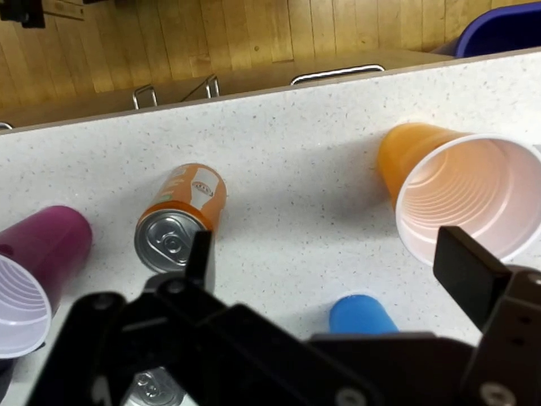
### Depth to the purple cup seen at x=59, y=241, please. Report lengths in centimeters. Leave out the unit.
34.1

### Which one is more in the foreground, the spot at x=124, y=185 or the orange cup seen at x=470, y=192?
orange cup seen at x=470, y=192

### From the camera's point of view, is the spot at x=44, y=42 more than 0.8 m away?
yep

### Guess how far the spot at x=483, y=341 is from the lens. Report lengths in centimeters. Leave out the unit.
8.8

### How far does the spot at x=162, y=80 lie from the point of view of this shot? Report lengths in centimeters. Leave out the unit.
130.0

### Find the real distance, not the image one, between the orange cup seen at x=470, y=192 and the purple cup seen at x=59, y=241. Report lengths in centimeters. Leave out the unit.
33.5

